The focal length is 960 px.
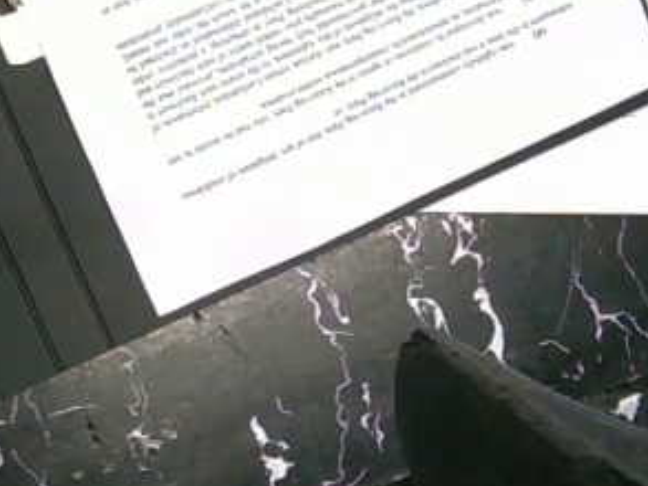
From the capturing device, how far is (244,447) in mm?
354

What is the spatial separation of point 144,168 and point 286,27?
7.0cm

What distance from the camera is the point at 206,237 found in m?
0.337

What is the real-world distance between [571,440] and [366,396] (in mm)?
269

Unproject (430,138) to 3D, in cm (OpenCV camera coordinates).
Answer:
(3.6, -3.8, 36.1)

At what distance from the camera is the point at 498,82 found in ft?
1.209

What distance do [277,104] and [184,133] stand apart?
1.36 inches

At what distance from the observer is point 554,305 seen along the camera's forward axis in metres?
0.391

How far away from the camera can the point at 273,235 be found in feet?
1.133

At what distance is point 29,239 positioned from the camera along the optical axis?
12.46 inches

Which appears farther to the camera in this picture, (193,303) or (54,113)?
(193,303)

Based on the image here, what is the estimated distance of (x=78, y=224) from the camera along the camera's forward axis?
12.67 inches

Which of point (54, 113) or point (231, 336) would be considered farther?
point (231, 336)

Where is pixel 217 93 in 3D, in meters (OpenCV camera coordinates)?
(-0.037, -0.052, 0.331)

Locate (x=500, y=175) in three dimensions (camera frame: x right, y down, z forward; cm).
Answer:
(6.3, -2.5, 37.5)

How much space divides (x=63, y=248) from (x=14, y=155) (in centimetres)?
3.6

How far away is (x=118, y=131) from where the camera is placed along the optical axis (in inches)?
12.66

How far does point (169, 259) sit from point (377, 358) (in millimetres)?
89

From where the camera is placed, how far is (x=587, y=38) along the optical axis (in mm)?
378

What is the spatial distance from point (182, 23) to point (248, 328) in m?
0.111
